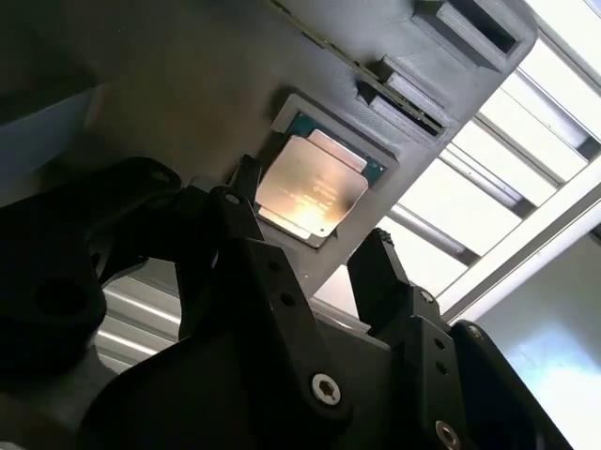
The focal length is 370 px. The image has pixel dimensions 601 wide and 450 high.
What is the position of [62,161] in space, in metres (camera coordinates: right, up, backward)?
(-0.112, 0.030, -0.174)

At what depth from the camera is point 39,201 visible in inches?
2.98

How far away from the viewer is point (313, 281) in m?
0.215

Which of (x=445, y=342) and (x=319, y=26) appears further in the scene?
(x=319, y=26)

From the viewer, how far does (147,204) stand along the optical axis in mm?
95

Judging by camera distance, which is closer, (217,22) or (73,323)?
(73,323)

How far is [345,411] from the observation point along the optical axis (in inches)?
2.38

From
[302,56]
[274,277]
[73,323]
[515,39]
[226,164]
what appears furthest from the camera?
[226,164]

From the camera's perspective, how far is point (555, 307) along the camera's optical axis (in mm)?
1345

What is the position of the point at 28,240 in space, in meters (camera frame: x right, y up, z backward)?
(-0.049, -0.003, -0.066)

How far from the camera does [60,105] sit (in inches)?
5.23

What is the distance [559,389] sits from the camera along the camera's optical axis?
1621 millimetres

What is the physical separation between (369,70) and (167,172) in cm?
9.5

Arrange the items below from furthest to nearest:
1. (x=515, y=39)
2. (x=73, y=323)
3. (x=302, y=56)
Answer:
(x=302, y=56) → (x=515, y=39) → (x=73, y=323)

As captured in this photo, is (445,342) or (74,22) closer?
(445,342)

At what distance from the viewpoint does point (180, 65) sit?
0.153 meters

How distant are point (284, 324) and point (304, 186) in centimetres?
10.2

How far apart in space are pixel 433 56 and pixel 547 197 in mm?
105

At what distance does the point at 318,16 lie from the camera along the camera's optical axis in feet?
0.470

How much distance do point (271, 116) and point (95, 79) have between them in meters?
0.075

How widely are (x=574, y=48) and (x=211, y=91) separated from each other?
15.6cm

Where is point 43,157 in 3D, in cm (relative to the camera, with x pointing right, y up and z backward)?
(-9.8, 2.6, -14.1)
